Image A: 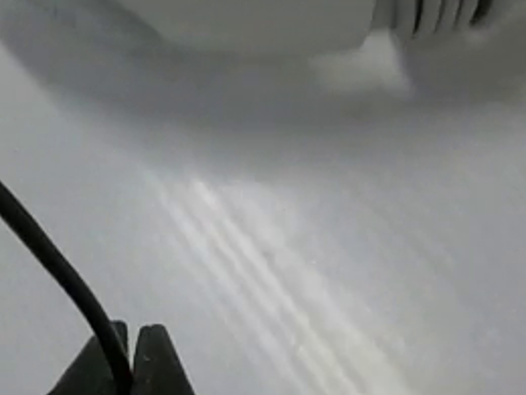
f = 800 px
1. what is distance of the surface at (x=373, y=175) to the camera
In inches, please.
8.2 inches.
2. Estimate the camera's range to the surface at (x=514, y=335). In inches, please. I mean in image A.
7.3 inches.
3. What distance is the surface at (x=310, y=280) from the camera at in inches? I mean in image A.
7.9 inches.
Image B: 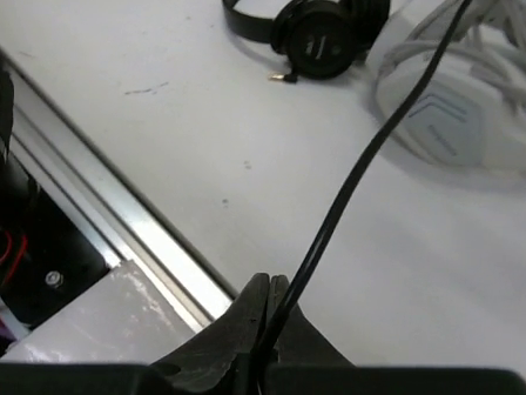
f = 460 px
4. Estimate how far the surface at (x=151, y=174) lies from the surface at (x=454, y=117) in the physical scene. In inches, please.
9.7 inches.
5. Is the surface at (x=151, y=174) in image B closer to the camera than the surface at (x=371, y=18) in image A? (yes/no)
No.
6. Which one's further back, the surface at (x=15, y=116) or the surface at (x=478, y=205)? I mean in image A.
The surface at (x=15, y=116).
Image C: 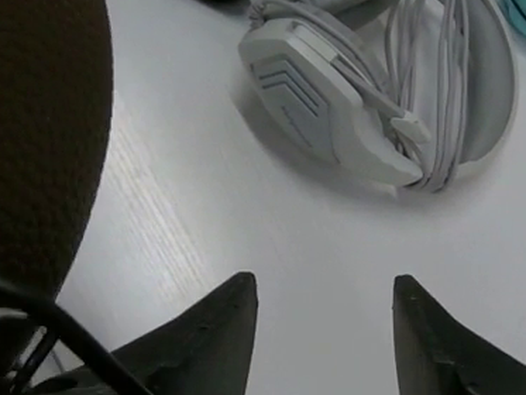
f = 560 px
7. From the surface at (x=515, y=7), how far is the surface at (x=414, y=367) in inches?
17.6 inches.
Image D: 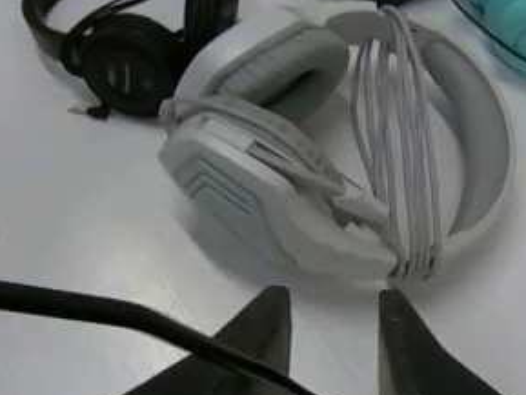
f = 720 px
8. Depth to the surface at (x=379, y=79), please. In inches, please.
20.1 inches.
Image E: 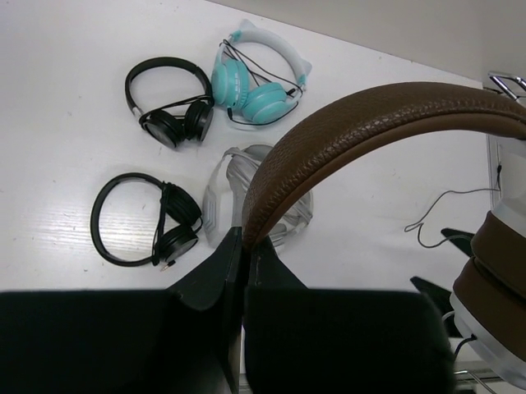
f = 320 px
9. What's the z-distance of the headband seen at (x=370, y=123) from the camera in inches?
3.8 inches.
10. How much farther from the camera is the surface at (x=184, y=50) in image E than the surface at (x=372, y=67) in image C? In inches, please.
10.2 inches.
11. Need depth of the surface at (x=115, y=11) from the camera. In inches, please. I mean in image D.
19.1 inches.
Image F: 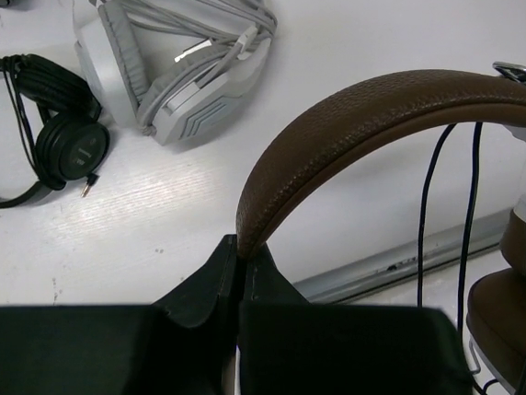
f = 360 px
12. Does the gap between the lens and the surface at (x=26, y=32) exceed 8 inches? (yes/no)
Yes.
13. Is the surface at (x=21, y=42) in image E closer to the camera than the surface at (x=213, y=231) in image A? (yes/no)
No.
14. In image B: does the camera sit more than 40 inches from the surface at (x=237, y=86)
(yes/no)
No.
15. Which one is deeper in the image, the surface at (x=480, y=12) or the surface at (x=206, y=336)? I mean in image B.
The surface at (x=480, y=12).
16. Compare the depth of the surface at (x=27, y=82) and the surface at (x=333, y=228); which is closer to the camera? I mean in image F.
The surface at (x=27, y=82).
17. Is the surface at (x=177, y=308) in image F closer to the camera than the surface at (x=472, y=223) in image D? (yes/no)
Yes.
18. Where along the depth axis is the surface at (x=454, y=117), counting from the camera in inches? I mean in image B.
13.7 inches.
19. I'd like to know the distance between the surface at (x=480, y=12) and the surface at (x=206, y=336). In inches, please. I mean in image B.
19.2 inches.
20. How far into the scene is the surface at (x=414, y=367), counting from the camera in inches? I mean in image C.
4.3 inches.
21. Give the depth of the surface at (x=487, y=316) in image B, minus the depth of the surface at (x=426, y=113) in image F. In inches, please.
9.6 inches.
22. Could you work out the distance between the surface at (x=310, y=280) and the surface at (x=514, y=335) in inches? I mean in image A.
1.9 inches.
